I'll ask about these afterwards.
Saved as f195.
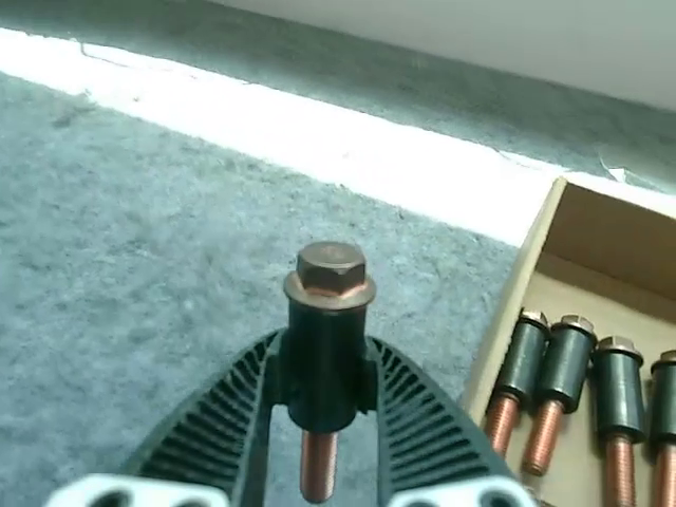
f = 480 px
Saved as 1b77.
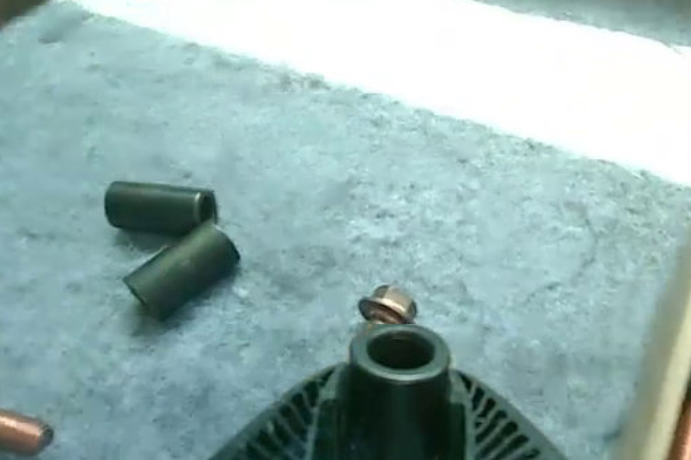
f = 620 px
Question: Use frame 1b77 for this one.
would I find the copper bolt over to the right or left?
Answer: left

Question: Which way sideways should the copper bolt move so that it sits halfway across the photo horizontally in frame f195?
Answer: left

